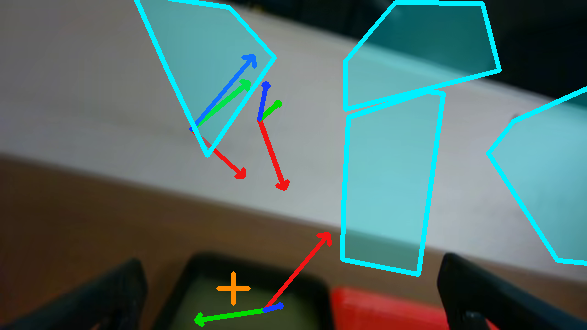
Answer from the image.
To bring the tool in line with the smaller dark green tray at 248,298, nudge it left.
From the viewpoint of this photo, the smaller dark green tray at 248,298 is 39 centimetres away.
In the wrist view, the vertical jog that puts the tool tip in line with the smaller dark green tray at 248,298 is 26 centimetres down.
